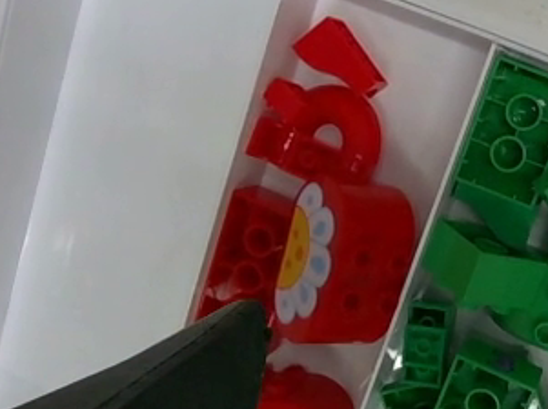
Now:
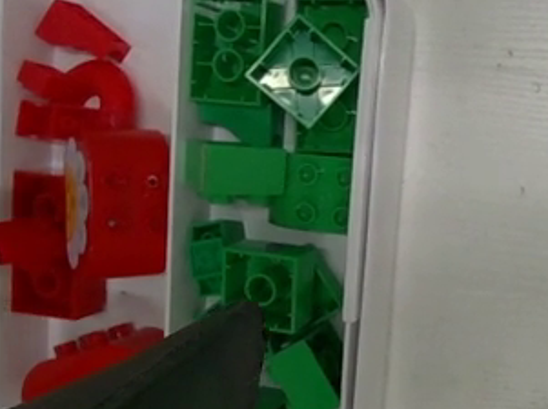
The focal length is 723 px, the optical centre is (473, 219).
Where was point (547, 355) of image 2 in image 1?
out of view
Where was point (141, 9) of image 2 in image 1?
[406, 45]
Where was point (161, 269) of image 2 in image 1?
[371, 344]
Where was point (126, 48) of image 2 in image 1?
[383, 84]
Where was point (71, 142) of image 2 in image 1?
[316, 190]
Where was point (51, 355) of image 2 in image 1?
hidden
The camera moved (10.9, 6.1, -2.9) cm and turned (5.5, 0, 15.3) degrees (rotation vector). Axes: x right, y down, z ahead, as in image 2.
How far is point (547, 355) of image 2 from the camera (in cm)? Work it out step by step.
Match in image 1: out of view, so can't triangulate
Depth by eye ~ 31.9 cm
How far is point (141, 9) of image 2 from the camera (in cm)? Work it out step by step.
Match in image 1: (406, 45)
Lens distortion: small
Without the rotation = (406, 45) rotated by (-5.5, 0, -15.3) degrees = (373, 139)
Shift in x = 373 - 141 = 232 px
Pixels from centre = 373 - 473 = -100 px
Depth = (focal length * move right - pixels from centre * move ahead) / shift = (723 * 10.9 - (-100) * (-2.9)) / 232 = (7880.7 - 290) / 232 = 7590.7 / 232 = 32.7 cm
